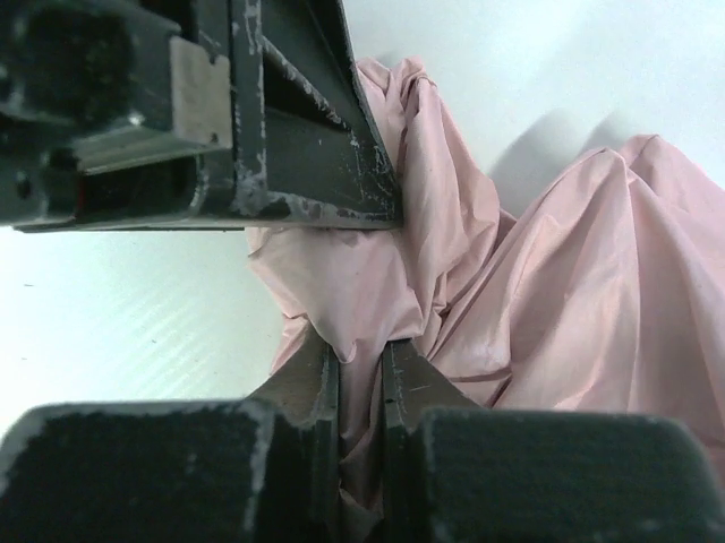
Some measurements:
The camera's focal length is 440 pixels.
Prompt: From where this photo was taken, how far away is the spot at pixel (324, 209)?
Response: Roughly 0.091 m from the viewpoint.

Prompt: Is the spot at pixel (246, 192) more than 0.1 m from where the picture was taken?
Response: no

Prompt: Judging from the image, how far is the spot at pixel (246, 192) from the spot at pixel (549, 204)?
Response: Best guess: 0.118 m.

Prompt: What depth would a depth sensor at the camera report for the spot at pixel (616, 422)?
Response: 0.033 m from the camera.

